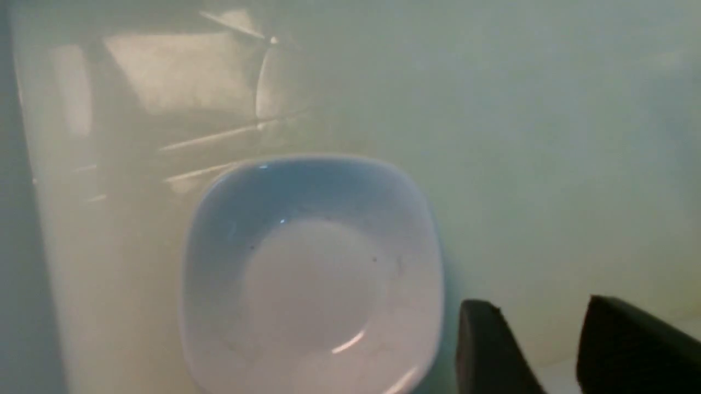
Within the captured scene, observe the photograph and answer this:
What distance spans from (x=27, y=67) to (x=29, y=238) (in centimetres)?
9.9

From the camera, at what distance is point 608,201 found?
0.266 m

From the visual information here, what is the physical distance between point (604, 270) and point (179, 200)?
228 millimetres

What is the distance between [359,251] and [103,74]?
0.578 feet

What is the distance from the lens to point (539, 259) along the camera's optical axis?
0.262 m

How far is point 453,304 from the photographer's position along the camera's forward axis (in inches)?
10.17

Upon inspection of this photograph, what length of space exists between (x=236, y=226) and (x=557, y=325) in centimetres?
17.1

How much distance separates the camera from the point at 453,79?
0.280 m

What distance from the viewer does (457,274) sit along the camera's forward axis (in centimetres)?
26.0

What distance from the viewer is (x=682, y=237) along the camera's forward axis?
26.3cm

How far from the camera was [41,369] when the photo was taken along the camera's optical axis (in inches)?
9.74

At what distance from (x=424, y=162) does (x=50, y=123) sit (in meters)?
0.208

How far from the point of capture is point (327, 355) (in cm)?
24.3

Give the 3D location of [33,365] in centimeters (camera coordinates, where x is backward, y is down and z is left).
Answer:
(-24.7, 7.9, 16.2)

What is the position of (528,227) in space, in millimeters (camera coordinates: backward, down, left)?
(-265, 11, -89)

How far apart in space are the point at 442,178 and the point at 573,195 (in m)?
0.070

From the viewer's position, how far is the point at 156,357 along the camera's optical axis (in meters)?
0.254

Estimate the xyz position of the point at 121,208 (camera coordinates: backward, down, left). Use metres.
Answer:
(-0.268, 0.001, 0.128)
